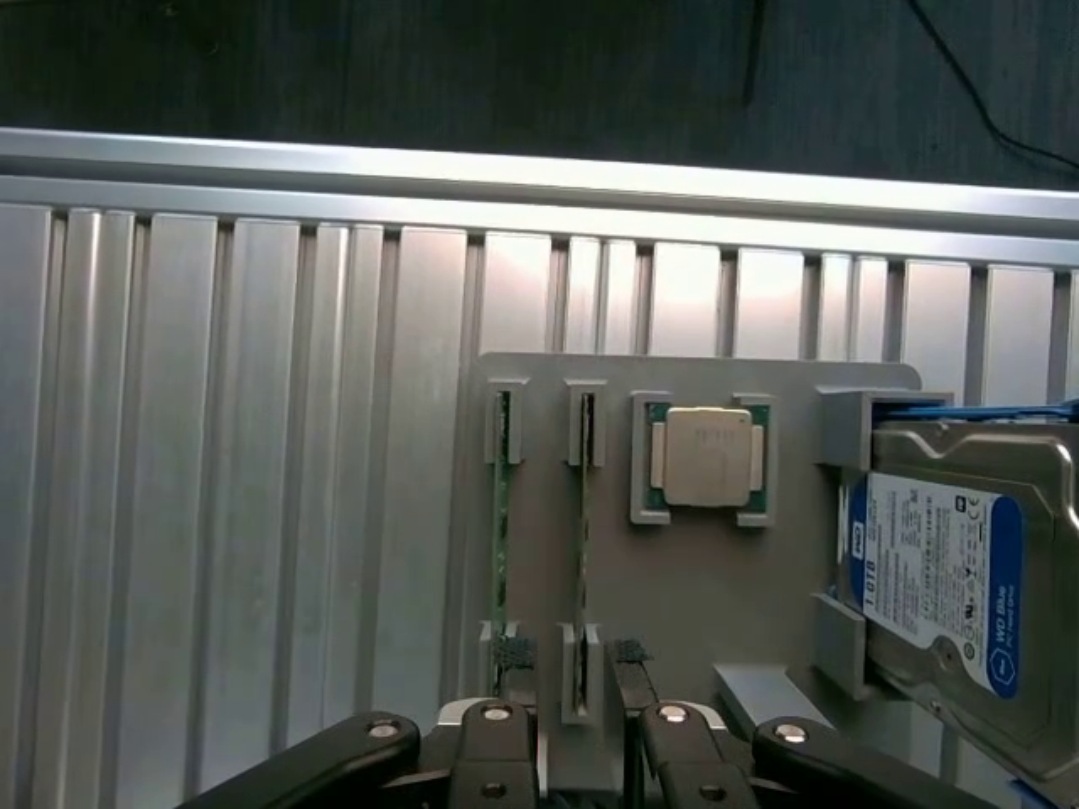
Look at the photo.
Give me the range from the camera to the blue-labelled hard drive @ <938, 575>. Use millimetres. 224mm
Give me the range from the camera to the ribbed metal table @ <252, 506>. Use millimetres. 310mm
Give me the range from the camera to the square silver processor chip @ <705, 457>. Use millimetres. 291mm
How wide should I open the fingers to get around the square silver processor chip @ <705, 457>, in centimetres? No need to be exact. 4cm
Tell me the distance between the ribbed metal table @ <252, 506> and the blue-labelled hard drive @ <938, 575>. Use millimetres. 284mm
